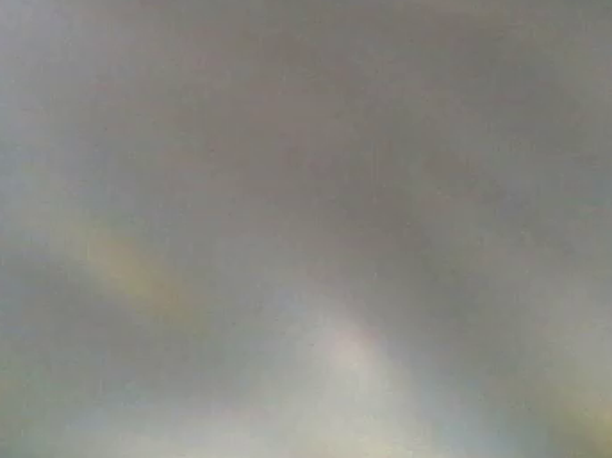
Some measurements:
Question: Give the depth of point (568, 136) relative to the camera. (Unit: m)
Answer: 0.143

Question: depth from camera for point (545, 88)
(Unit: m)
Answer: 0.144

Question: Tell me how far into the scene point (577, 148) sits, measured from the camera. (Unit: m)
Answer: 0.143

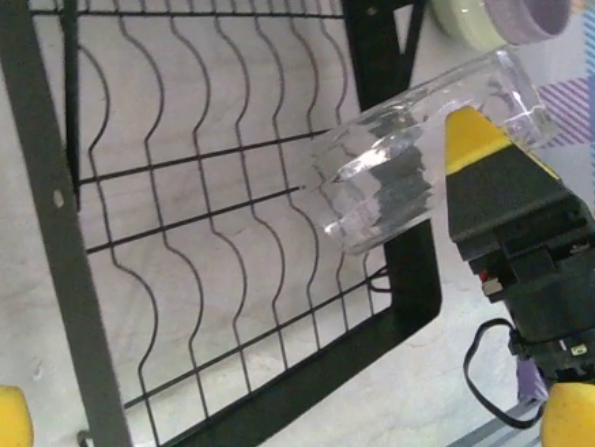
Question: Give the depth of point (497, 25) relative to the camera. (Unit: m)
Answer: 0.527

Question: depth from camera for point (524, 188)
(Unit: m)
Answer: 0.256

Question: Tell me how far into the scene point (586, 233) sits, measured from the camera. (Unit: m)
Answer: 0.256

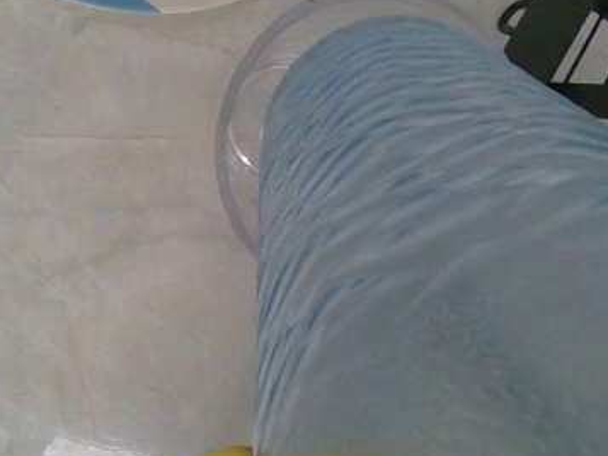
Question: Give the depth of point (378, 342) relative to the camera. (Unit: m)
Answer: 0.075

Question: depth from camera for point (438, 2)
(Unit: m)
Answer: 0.308

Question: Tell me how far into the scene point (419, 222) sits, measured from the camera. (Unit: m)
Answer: 0.089

